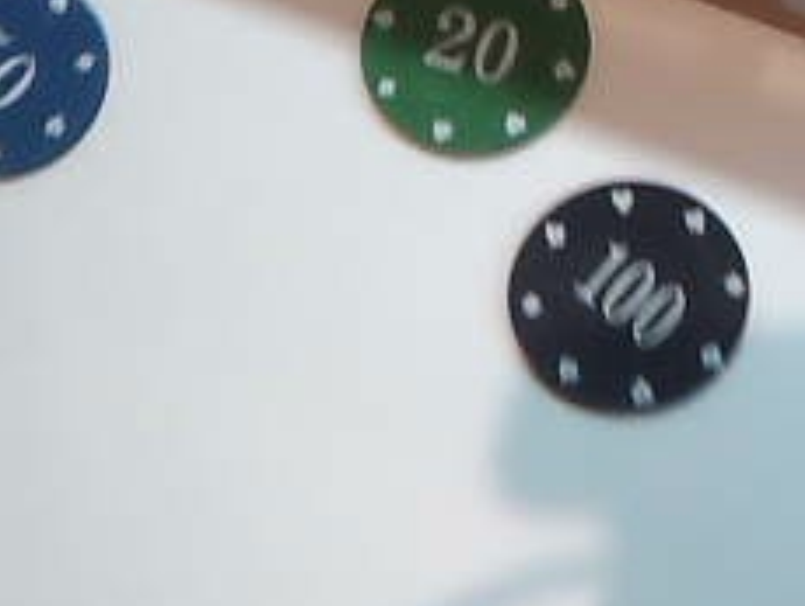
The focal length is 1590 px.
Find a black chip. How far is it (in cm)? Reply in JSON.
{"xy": [631, 288], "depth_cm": 25.5}
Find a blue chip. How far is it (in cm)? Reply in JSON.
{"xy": [1, 61], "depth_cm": 27.4}
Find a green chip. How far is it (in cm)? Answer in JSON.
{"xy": [477, 33], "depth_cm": 26.7}
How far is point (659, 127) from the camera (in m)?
0.262
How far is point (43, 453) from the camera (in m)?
0.260
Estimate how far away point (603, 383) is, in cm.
25.2
